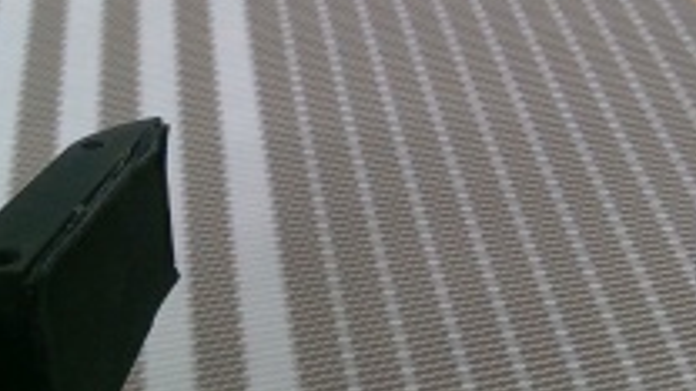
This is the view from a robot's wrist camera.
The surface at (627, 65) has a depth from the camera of 222 mm.
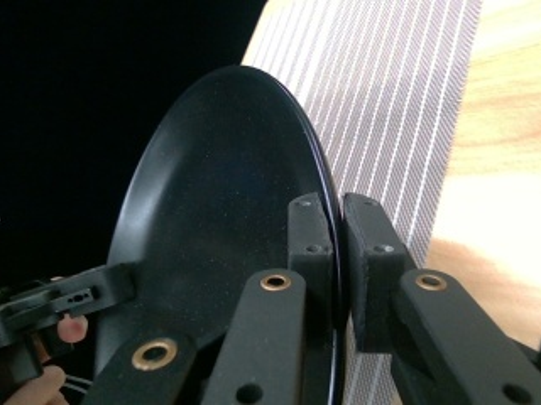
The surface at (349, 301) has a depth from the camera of 87 mm.
